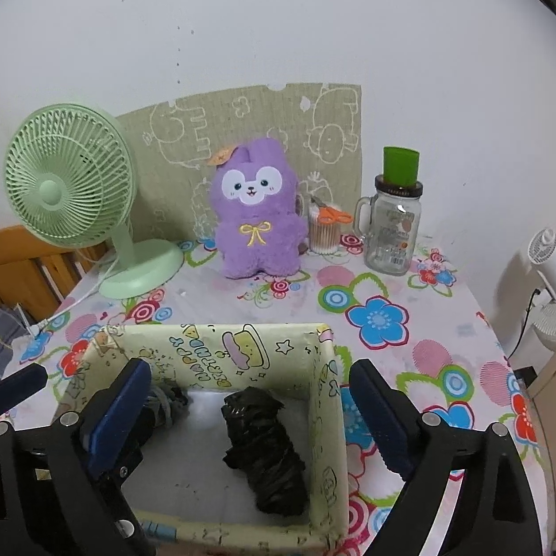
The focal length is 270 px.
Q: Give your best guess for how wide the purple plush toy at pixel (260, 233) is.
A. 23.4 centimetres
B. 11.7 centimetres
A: B
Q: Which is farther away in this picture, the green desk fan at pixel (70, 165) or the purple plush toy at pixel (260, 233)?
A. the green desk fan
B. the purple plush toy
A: B
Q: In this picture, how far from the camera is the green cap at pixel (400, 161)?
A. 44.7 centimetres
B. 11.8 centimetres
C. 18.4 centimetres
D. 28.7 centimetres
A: D
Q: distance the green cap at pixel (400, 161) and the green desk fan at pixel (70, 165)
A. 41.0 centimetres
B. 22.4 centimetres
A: A
